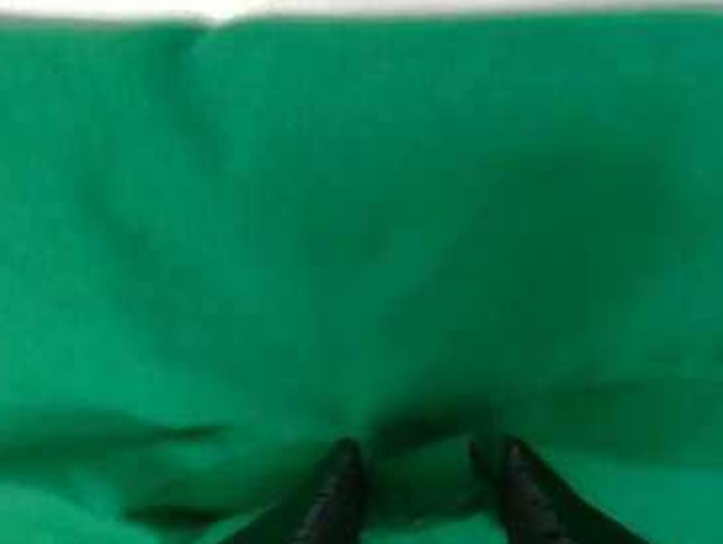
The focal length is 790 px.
Q: Which lies at a shorter distance from the camera: pixel <412, 531> or pixel <646, 161>?
[A] pixel <646, 161>
[B] pixel <412, 531>
A: A
Q: Let me know whether pixel <474, 295> is farther from the camera than 3 inches.
[A] No
[B] Yes
A: B
Q: Which object has the greater depth, pixel <198, 511> or pixel <656, 279>?
[A] pixel <198, 511>
[B] pixel <656, 279>
A: A
